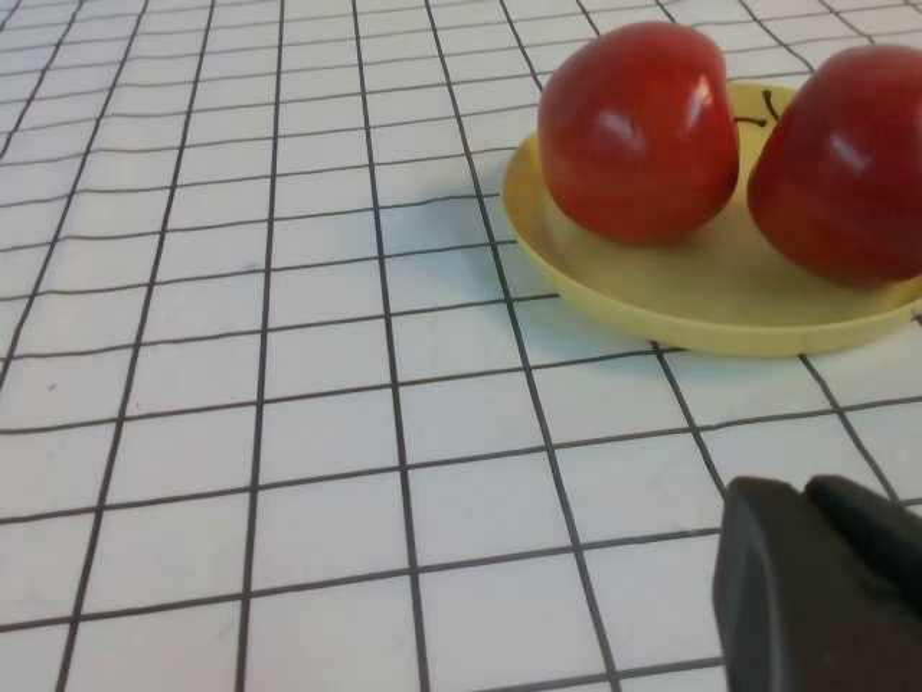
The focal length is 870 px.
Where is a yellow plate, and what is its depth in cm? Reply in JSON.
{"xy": [718, 291], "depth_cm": 33.4}
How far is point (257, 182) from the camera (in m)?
0.420
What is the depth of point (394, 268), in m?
0.361
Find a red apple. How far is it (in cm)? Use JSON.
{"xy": [638, 143], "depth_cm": 30.9}
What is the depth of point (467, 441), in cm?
28.7
